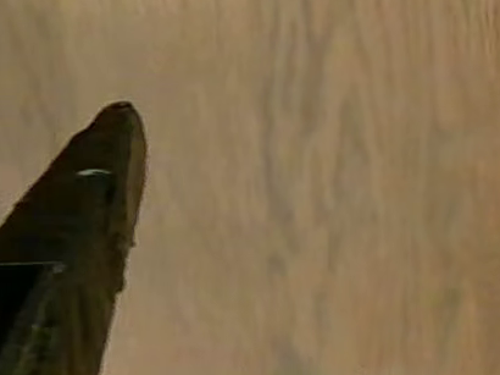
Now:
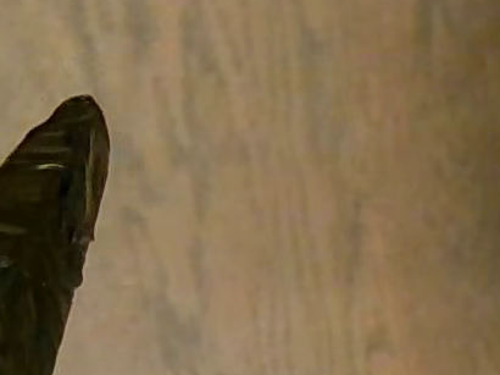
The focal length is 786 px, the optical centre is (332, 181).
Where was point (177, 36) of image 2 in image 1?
[337, 119]
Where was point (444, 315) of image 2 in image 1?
out of view
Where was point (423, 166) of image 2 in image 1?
out of view
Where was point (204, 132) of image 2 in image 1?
[345, 198]
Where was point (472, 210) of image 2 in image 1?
out of view
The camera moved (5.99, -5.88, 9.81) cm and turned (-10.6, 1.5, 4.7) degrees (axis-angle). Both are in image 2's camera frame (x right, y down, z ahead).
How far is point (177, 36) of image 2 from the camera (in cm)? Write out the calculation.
Match in image 1: (337, 119)
Lens distortion: small
Corrected for the turn = (337, 119) rotated by (10.6, -1.5, -4.7) degrees = (305, -30)
Shift in x = 305 − 177 = 128 px
Pixels from centre = 305 − 332 = -27 px
Depth = (focal length × move right − pixels from centre × move ahead) / shift = (786 × 5.99 − (-27) × 9.81) / 128 = (4708.14 − (-264.87)) / 128 = 4973.01 / 128 = 38.9 cm
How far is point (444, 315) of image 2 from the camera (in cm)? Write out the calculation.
Match in image 1: out of view, so can't triangulate
Depth by eye ≈ 50.0 cm
